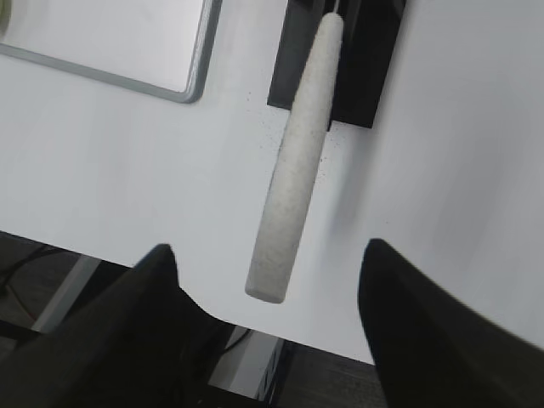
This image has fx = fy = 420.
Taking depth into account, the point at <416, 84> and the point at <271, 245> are 7.2 inches apart.
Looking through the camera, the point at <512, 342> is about 2.8 inches away.
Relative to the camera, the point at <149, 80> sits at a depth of 12.4 inches.
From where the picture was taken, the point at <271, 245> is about 6.9 inches away.
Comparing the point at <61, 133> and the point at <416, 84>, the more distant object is the point at <61, 133>.
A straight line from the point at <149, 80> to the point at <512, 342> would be 11.8 inches long.
